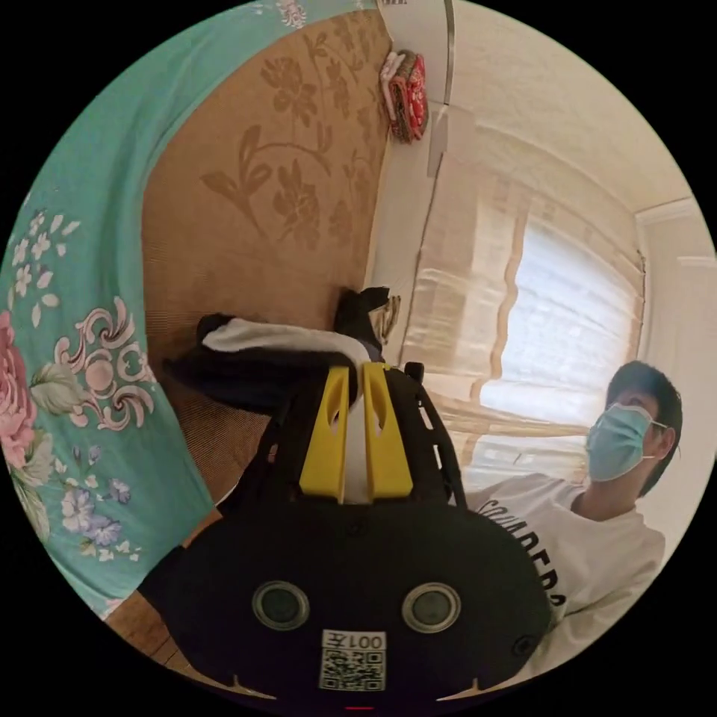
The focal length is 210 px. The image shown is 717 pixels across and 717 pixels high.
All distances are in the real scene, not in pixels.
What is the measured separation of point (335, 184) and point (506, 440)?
5.252ft

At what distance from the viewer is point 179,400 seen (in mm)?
170

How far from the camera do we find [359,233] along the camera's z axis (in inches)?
27.52

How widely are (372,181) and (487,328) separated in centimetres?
94.1

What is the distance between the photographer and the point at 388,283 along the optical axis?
101.0cm

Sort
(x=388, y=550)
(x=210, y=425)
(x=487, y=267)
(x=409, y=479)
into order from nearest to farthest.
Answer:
1. (x=388, y=550)
2. (x=409, y=479)
3. (x=210, y=425)
4. (x=487, y=267)

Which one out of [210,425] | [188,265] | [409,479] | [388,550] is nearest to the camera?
[388,550]

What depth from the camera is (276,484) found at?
60mm

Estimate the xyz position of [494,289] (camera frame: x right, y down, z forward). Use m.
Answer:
(0.731, -0.419, 0.982)

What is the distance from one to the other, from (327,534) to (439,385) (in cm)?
120.8

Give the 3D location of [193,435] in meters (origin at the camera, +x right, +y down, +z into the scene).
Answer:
(-0.195, 0.082, 0.189)

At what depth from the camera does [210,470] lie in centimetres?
21.2

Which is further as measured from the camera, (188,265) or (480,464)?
(480,464)

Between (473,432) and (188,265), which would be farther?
(473,432)

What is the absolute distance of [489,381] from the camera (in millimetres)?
1116

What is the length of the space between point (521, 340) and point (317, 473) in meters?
1.382

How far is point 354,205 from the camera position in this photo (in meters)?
0.580

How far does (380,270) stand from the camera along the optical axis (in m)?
1.000

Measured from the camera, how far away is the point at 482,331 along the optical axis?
1053 millimetres

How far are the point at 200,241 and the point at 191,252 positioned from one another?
0.056 feet

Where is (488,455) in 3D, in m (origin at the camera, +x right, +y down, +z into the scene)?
(0.869, 0.611, 1.205)

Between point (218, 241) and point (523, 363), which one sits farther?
point (523, 363)

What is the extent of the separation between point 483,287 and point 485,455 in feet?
3.505
